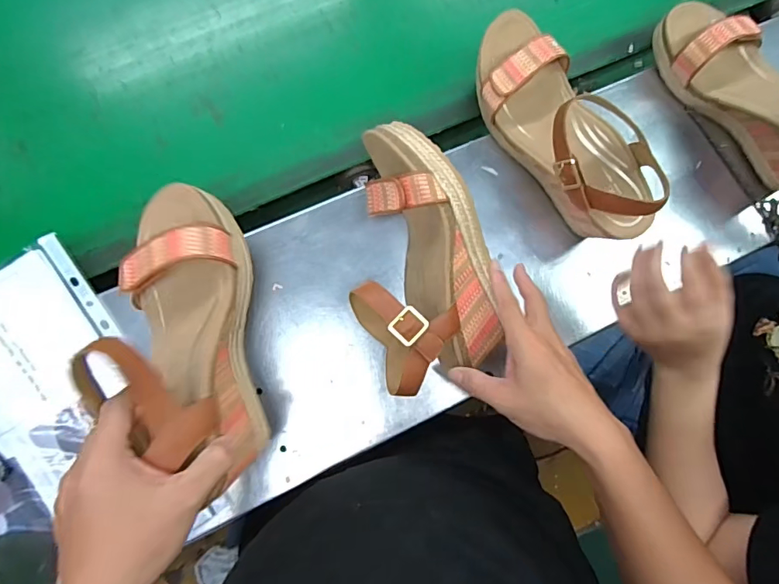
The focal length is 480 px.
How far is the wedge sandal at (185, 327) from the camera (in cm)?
37.0
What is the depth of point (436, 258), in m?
0.414
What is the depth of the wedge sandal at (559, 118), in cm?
48.1
